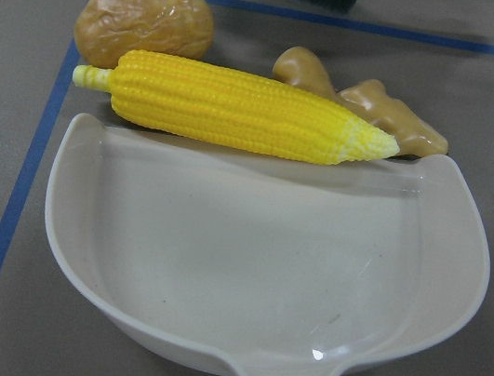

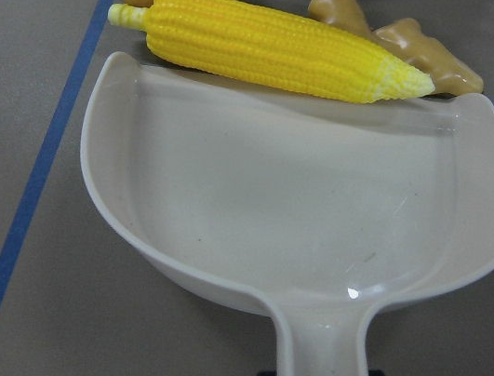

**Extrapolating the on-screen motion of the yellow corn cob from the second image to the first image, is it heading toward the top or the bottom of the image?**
The bottom

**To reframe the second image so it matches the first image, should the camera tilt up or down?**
Up

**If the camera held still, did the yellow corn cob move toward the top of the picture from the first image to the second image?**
Yes

